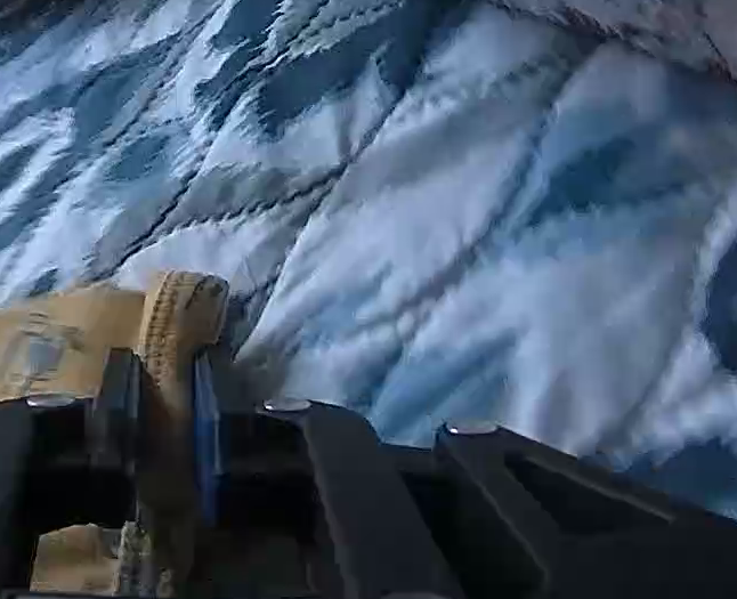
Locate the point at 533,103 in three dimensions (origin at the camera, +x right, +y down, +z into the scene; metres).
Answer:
(0.032, -0.036, 0.157)

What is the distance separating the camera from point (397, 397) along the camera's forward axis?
13.8 cm

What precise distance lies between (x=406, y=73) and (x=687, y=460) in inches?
4.10

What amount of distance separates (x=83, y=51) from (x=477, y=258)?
18.4 centimetres

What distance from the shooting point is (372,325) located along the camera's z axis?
0.148m

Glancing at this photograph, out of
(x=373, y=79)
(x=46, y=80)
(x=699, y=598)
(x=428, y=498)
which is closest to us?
(x=699, y=598)

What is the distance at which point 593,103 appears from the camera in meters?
0.150

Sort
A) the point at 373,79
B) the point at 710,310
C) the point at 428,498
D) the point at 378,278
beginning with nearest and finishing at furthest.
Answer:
the point at 428,498
the point at 710,310
the point at 378,278
the point at 373,79

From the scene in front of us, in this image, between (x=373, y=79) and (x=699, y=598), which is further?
(x=373, y=79)

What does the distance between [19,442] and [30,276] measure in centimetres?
13.0

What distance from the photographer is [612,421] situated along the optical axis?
0.119 metres

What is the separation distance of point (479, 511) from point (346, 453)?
0.055 feet

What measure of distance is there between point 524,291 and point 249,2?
5.11 inches

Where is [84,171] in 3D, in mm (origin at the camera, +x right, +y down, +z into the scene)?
(-76, -34, 218)

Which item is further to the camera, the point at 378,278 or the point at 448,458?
the point at 378,278

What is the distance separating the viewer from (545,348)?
0.130 m

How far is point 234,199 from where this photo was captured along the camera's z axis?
0.182m

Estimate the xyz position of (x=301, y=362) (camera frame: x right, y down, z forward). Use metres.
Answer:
(-0.012, 0.011, 0.150)

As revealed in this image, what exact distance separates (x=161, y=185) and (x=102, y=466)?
119mm

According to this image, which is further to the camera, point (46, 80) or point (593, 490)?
point (46, 80)

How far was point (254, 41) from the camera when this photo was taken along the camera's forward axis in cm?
21.0

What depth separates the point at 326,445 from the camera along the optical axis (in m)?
0.092

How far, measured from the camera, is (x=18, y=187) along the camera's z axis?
0.233m
